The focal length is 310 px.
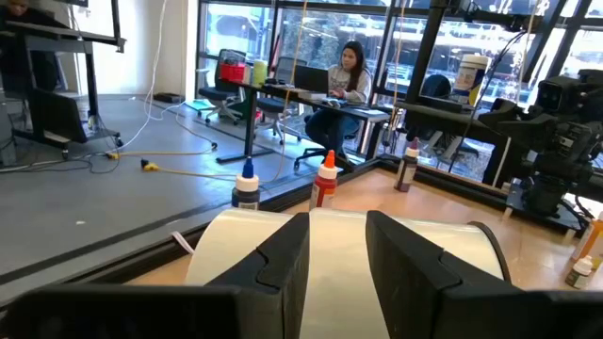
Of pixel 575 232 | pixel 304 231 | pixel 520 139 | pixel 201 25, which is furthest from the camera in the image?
pixel 201 25

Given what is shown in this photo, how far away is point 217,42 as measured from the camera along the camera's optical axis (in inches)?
183.03

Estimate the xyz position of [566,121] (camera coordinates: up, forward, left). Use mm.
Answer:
(80, 472, -411)

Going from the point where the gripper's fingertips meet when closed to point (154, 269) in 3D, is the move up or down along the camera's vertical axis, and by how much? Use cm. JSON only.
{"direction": "down", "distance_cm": 8.8}

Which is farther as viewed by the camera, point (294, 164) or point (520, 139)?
point (294, 164)

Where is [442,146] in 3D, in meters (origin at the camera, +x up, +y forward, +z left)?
(0.222, 2.568, -1.166)

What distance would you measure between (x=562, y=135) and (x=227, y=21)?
4.820 m

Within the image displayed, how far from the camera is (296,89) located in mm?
2384

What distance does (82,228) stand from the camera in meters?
1.788

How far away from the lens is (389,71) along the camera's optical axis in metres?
3.561

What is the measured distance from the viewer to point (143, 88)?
4.748 metres

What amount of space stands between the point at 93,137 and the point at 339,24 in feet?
9.523

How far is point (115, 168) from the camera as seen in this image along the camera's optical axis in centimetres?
259.3

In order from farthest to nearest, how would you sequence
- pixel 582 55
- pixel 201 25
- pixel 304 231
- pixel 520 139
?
1. pixel 201 25
2. pixel 582 55
3. pixel 520 139
4. pixel 304 231

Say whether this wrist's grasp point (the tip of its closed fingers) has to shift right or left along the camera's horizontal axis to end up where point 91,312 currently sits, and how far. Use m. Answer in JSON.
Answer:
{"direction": "left", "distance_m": 0.035}

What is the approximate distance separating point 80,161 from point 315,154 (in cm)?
217.6

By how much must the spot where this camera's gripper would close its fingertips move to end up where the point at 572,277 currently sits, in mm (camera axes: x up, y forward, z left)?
(-136, 337, -386)

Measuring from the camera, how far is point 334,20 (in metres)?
3.677

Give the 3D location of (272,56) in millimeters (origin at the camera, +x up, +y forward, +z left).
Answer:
(1441, 3787, 392)

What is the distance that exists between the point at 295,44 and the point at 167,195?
261.6 centimetres

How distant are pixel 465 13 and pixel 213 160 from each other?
8.413ft

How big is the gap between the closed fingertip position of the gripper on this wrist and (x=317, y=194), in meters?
0.336

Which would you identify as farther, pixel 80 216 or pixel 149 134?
pixel 149 134

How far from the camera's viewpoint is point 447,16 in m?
1.044

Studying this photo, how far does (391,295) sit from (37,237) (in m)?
2.185

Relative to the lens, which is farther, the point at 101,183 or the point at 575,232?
the point at 101,183

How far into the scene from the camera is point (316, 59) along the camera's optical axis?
3887 millimetres
